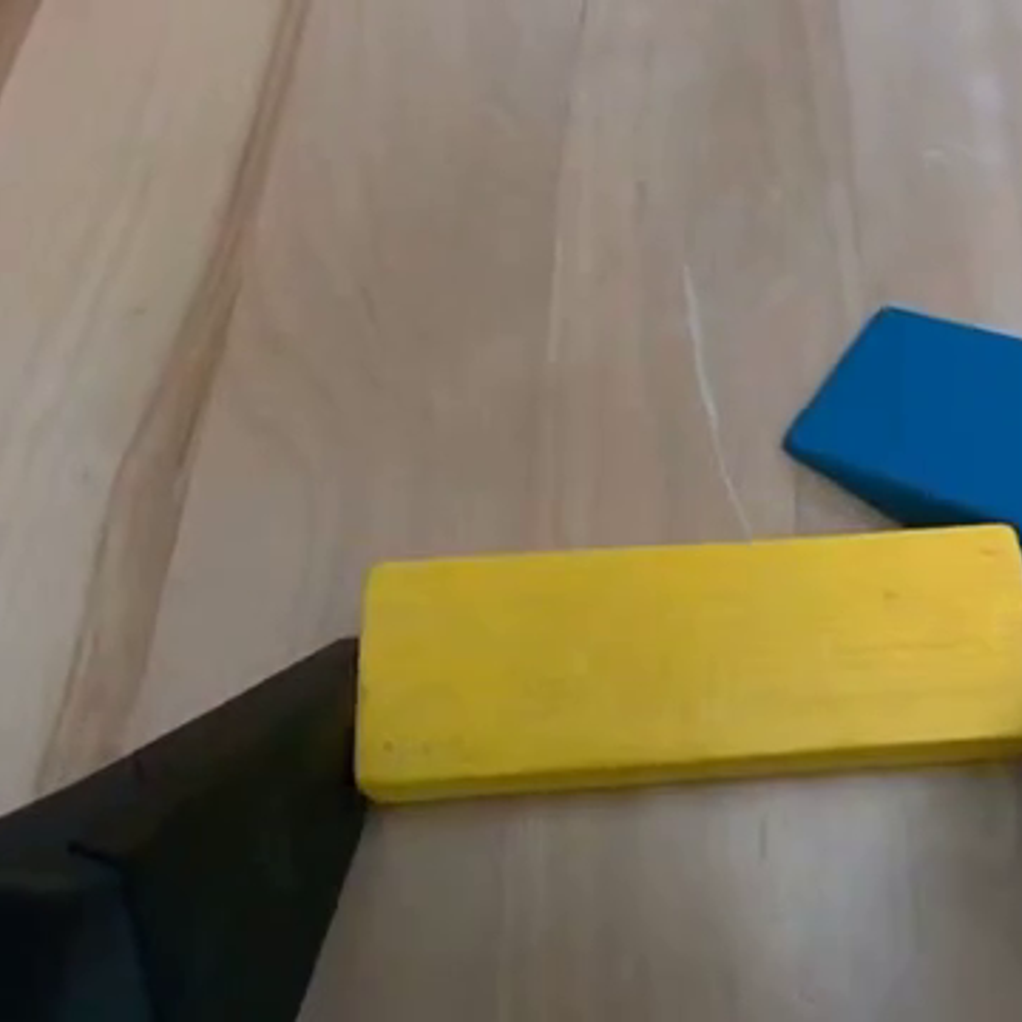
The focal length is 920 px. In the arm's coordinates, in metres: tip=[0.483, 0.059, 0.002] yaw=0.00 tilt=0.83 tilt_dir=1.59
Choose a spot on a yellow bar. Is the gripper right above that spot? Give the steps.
Yellow bar: pixel (696, 660)
Spot straight below the gripper: (704, 670)
Gap right in the image ≈ -0.002 m
Gap up in the image ≈ -0.002 m
Image right, in the arm's axes = (cos(yaw), sin(yaw)) = (cos(0.00), sin(0.00)) = (1.000, 0.000)
Image up, in the arm's axes = (-sin(yaw), cos(yaw)) = (0.000, 1.000)
Move = gap right * image right + gap up * image up = -0.002 * (1.000, 0.000) + (-0.002) * (0.000, 1.000) = (-0.002, -0.002) m
New position = tip + move = (0.483, 0.059) + (-0.002, -0.002) = (0.481, 0.057) m
Length of the move = sqrt((-0.002)^2 + (-0.002)^2) = 0.003 m
Lined up (within 0.02 m)? 0.003 < 0.02, so yes
